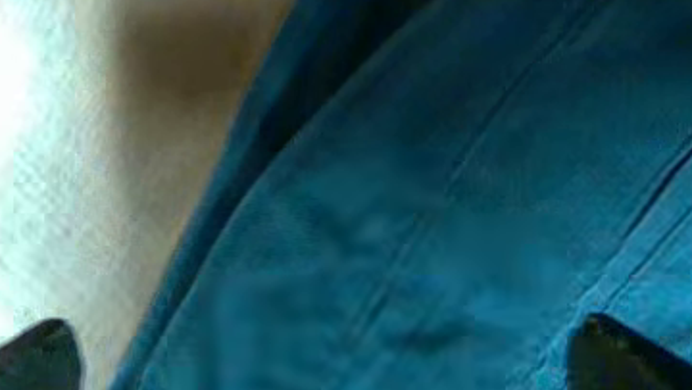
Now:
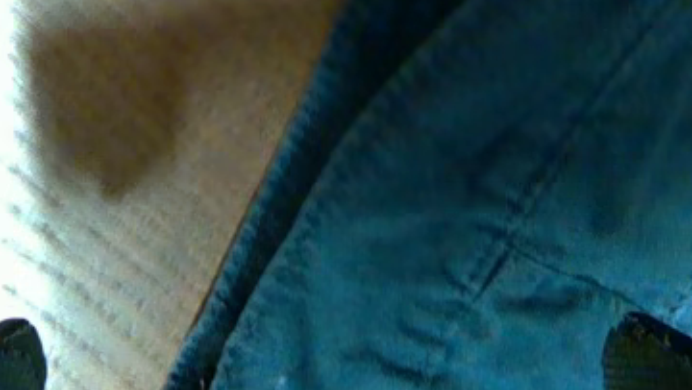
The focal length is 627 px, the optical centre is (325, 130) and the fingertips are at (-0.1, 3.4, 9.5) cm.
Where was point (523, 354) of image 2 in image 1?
[408, 381]
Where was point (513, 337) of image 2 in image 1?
[398, 366]
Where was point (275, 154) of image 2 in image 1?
[197, 207]
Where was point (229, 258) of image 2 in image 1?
[159, 291]
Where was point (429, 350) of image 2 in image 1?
[321, 379]
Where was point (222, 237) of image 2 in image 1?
[157, 269]
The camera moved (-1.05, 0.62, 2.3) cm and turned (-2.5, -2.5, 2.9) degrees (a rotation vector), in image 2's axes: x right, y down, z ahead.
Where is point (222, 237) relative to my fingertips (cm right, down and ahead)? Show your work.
In image 1: (157, 269)
Lens distortion: small
Without the rotation = (157, 269) rotated by (2.5, 2.5, -2.9) degrees = (194, 247)
Disparity in x = 194 - 222 = -28 px
Pixels from centre = 194 - 325 = -131 px
Depth = (focal length * move right - pixels from centre * move ahead) / disparity = (627 * (-1.05) - (-131) * 2.3) / (-28) = (-658.35 - (-301.3)) / (-28) = -357.05 / (-28) = 12.8 cm
Right of the camera = (x - centre x) * depth / focal length = (222 - 325) * 12.8 / 627 = -2.1 cm
Down from the camera = (y - centre y) * depth / focal length = (237 - 130) * 12.8 / 627 = 2.2 cm
From the fingertips = (right, down, depth) - fingertips = (-2.1, 2.2, 12.8) - (-0.1, 3.4, 9.5) = (-2.0, -1.2, 3.3) cm
Between the fingers? no
